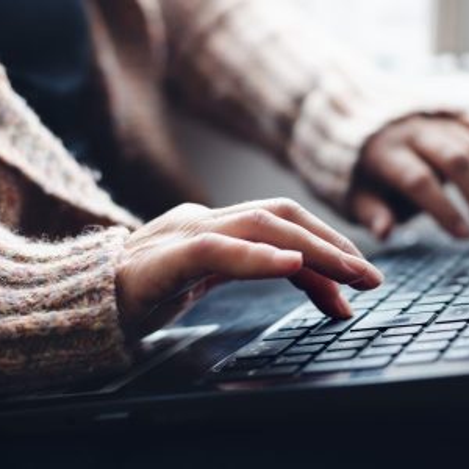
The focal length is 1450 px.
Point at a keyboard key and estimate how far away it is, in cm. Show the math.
Location: (347, 365)
Edges: (302, 371), (391, 360)
Size in the image = √((391 − 302)² + (371 − 360)²) = 90 px
True size ≈ 3.6 cm
Distance = focal length × true size / size in the image = 1450 × 3.6 / 90 = 58.0 cm
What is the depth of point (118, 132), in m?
1.055
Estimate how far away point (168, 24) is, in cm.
115.5
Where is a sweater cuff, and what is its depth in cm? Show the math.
Location: (347, 128)
Edges: (299, 172), (397, 86)
Size in the image = √((397 − 299)² + (172 − 86)²) = 130 px
True size ≈ 9.2 cm
Distance = focal length × true size / size in the image = 1450 × 9.2 / 130 = 102.6 cm
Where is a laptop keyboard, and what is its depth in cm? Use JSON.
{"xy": [405, 313], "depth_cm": 66.8}
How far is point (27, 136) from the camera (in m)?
0.762
